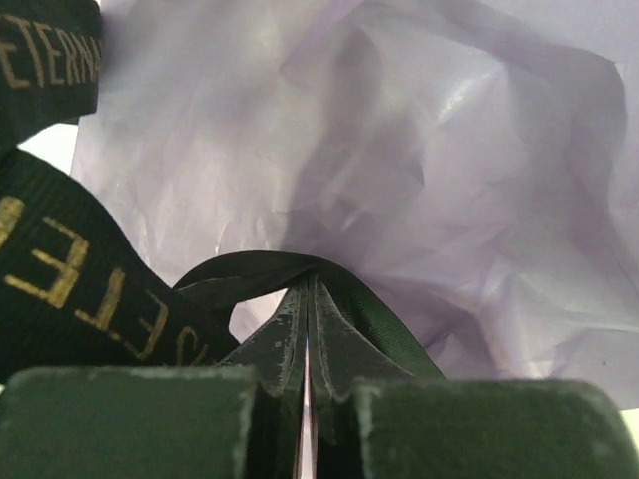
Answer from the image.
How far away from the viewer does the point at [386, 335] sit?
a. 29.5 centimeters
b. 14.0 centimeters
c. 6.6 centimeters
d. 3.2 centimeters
b
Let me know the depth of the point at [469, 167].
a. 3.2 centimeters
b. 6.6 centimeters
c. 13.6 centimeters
c
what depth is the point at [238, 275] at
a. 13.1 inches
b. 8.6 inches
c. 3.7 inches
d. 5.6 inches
d
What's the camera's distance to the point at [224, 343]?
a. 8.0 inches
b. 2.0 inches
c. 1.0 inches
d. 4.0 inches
d
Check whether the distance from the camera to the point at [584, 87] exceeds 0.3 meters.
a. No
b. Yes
a
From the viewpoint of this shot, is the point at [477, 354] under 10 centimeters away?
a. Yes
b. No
b
